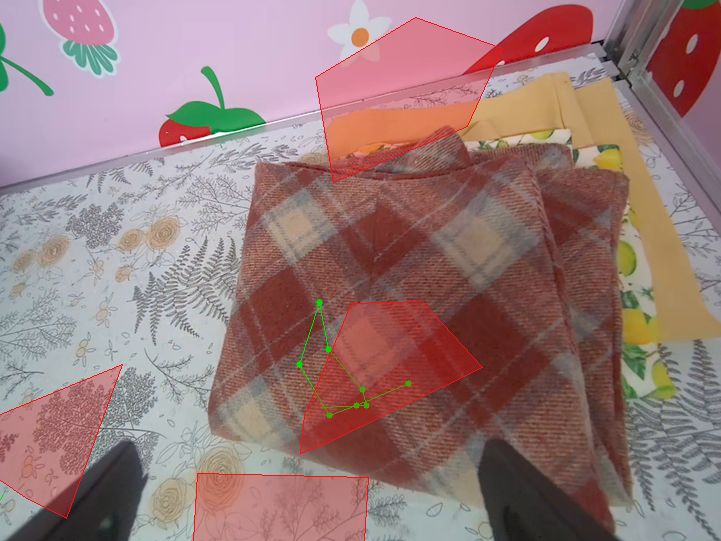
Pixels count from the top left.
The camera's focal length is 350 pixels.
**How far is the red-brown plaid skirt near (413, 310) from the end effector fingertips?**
14.0 cm

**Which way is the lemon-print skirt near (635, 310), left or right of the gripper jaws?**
Right

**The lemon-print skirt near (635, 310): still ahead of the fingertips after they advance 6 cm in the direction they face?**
Yes

